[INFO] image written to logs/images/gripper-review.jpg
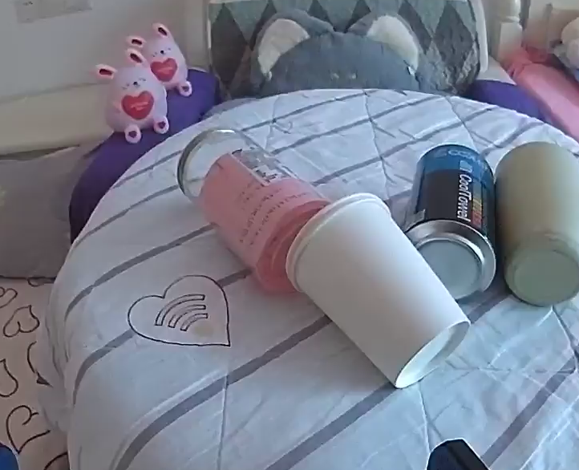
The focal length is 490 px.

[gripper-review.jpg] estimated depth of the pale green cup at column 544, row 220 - 0.29 metres
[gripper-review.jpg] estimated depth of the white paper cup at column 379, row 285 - 0.25 metres
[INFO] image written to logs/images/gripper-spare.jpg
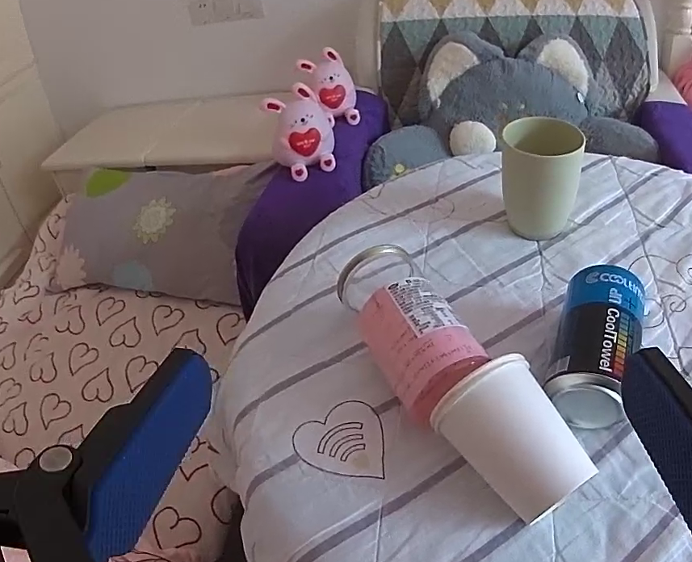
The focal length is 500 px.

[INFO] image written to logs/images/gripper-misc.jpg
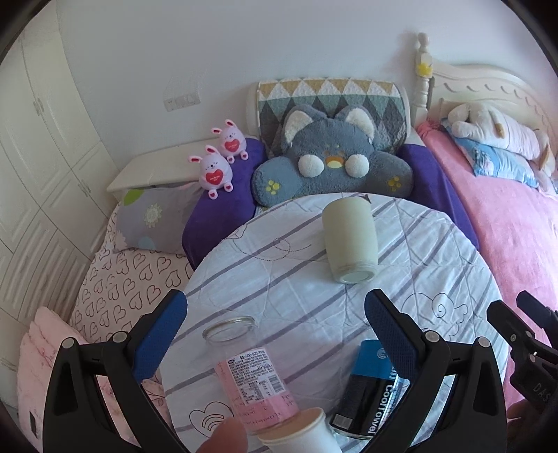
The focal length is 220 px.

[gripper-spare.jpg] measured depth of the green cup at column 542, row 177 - 0.41 metres
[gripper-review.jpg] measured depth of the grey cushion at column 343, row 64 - 1.03 metres
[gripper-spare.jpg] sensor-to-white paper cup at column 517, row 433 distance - 0.26 metres
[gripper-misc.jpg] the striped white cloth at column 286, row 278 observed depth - 0.31 metres
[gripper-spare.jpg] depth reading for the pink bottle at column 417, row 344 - 0.32 metres
